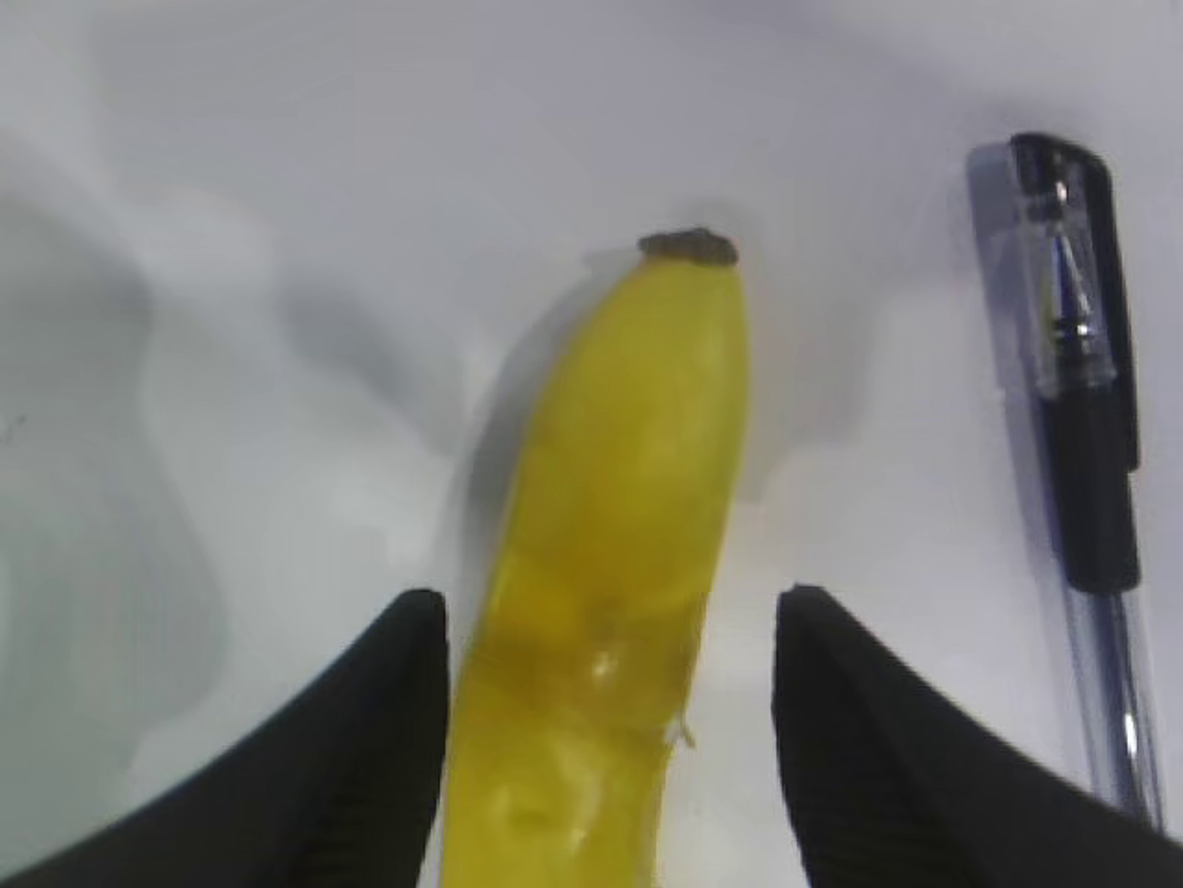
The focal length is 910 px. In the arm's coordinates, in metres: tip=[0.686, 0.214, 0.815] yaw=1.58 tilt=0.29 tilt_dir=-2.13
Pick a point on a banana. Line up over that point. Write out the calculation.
Banana: at (620, 557)
Spot straight below the gripper: (618, 634)
Error right in the image ≈ 0.000 m
Error up in the image ≈ 0.011 m
Image right, in the arm's axes = (cos(yaw), sin(yaw)) = (cos(1.58), sin(1.58)) = (-0.009, 1.000)
Image up, in the arm's axes = (-sin(yaw), cos(yaw)) = (-1.000, -0.009)
Move = error right * image right + error up * image up = 0.000 * (-0.009, 1.000) + 0.011 * (-1.000, -0.009) = (-0.011, 0.000) m
Target = tip + move = (0.686, 0.214) + (-0.011, 0.000) = (0.675, 0.214) m
Distance to move = sqrt((-0.011)^2 + 0.000^2) = 0.011 m
Lined up before moving (within 0.02 m)? 0.011 < 0.02, so yes
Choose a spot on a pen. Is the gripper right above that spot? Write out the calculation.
Pen: at (1082, 481)
Spot straight below the gripper: (618, 634)
Error right in the image ≈ 0.063 m
Error up in the image ≈ 0.018 m
Image right, in the arm's axes = (cos(yaw), sin(yaw)) = (cos(1.58), sin(1.58)) = (-0.009, 1.000)
Image up, in the arm's axes = (-sin(yaw), cos(yaw)) = (-1.000, -0.009)
Move = error right * image right + error up * image up = 0.063 * (-0.009, 1.000) + 0.018 * (-1.000, -0.009) = (-0.019, 0.063) m
Target = tip + move = (0.686, 0.214) + (-0.019, 0.063) = (0.667, 0.277) m
Distance to move = sqrt((-0.019)^2 + 0.063^2) = 0.066 m
Lined up (within 0.02 m)? 0.066 >= 0.02, so no
